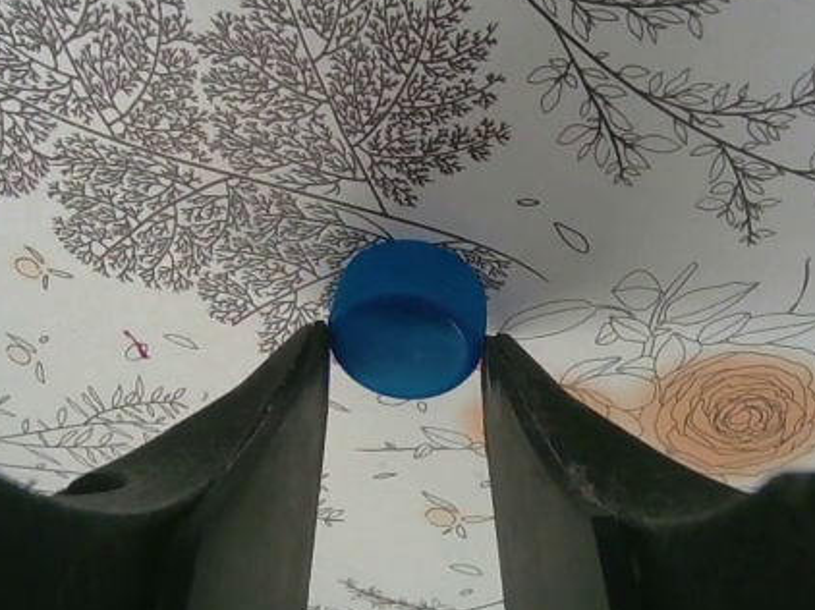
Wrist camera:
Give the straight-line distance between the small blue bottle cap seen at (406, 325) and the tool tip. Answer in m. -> 0.013 meters
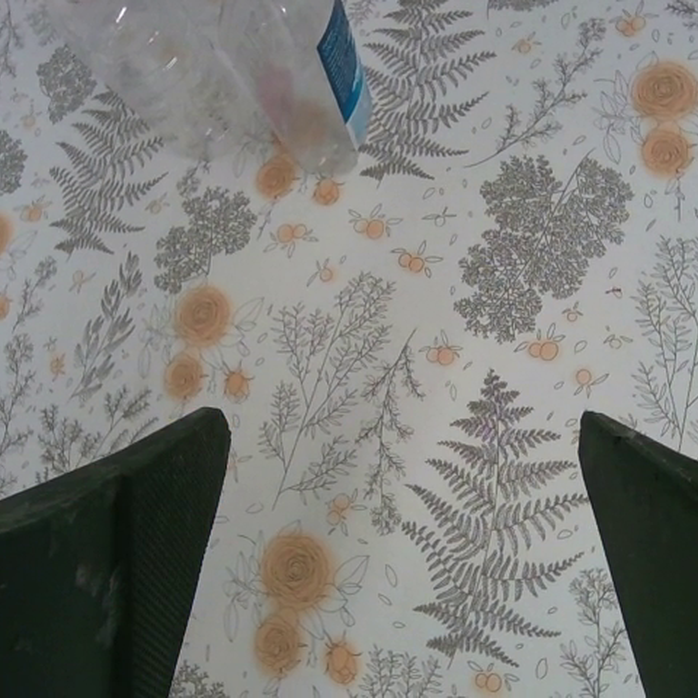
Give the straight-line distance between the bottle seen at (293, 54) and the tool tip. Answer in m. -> 0.230 meters
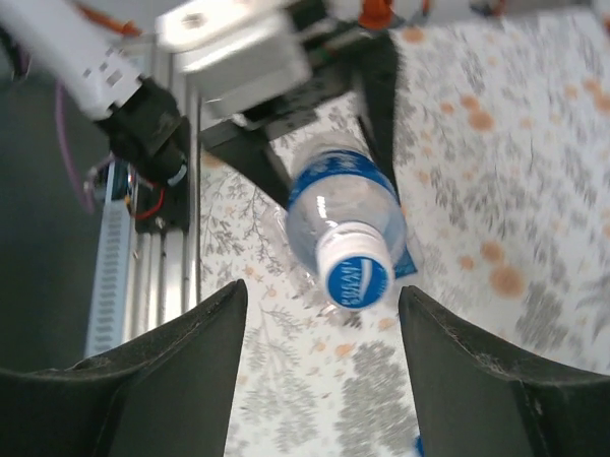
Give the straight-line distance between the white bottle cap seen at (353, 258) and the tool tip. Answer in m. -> 0.018 meters
